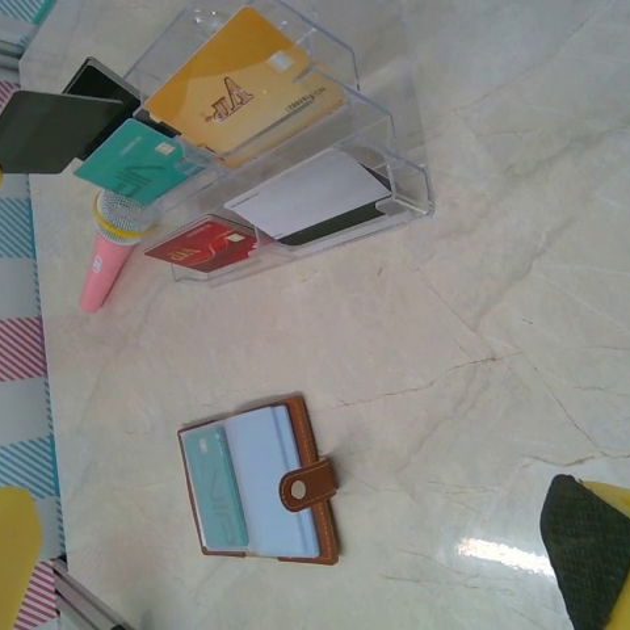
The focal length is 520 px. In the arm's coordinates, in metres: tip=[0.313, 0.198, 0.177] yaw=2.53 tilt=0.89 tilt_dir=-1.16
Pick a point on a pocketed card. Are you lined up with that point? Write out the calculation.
Pocketed card: at (236, 88)
Spot straight below the gripper: (593, 387)
Gap right in the image ≈ -0.120 m
Gap up in the image ≈ 0.131 m
Image right, in the arm's axes = (cos(yaw), sin(yaw)) = (cos(2.53), sin(2.53)) = (-0.819, 0.574)
Image up, in the arm's axes = (-sin(yaw), cos(yaw)) = (-0.574, -0.819)
Move = gap right × image right + gap up × image up = -0.120 × (-0.819, 0.574) + 0.131 × (-0.574, -0.819) = (0.023, -0.176) m
Goal = tip + move = (0.313, 0.198) + (0.023, -0.176) = (0.336, 0.022) m
Length of the move = √(0.023² + (-0.176)²) = 0.177 m
Lined up (within 0.02 m)? 0.177 ≥ 0.02, so no
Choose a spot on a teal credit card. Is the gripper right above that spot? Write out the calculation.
Teal credit card: at (138, 164)
Spot straight below the gripper: (593, 387)
Gap right in the image ≈ -0.228 m
Gap up in the image ≈ 0.120 m
Image right, in the arm's axes = (cos(yaw), sin(yaw)) = (cos(2.53), sin(2.53)) = (-0.819, 0.574)
Image up, in the arm's axes = (-sin(yaw), cos(yaw)) = (-0.574, -0.819)
Move = gap right × image right + gap up × image up = -0.228 × (-0.819, 0.574) + 0.120 × (-0.574, -0.819) = (0.118, -0.229) m
Goal = tip + move = (0.313, 0.198) + (0.118, -0.229) = (0.431, -0.031) m
Length of the move = √(0.118² + (-0.229)²) = 0.258 m
Lined up (within 0.02 m)? 0.258 ≥ 0.02, so no
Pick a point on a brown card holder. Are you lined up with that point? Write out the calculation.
Brown card holder: at (307, 486)
Spot straight below the gripper: (593, 387)
Gap right in the image ≈ -0.133 m
Gap up in the image ≈ -0.068 m
Image right, in the arm's axes = (cos(yaw), sin(yaw)) = (cos(2.53), sin(2.53)) = (-0.819, 0.574)
Image up, in the arm's axes = (-sin(yaw), cos(yaw)) = (-0.574, -0.819)
Move = gap right × image right + gap up × image up = -0.133 × (-0.819, 0.574) + (-0.068) × (-0.574, -0.819) = (0.148, -0.021) m
Goal = tip + move = (0.313, 0.198) + (0.148, -0.021) = (0.461, 0.177) m
Length of the move = √(0.148² + (-0.021)²) = 0.149 m
Lined up (within 0.02 m)? 0.149 ≥ 0.02, so no
